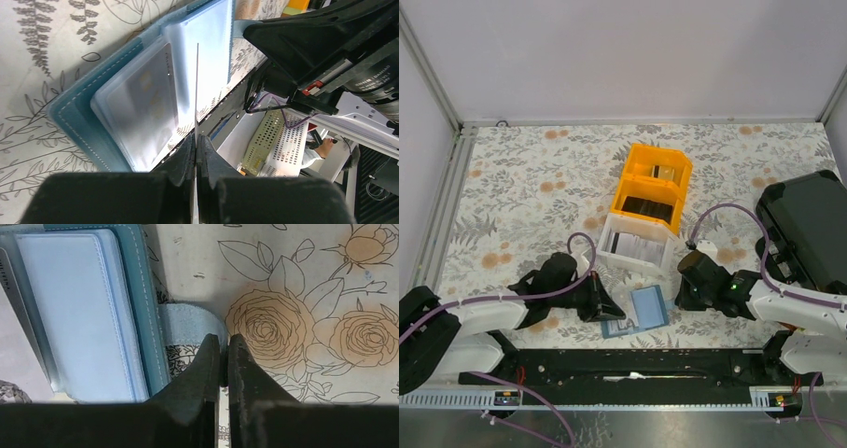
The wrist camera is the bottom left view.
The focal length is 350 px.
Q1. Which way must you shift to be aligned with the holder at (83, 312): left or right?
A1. left

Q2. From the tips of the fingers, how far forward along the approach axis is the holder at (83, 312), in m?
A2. 0.023

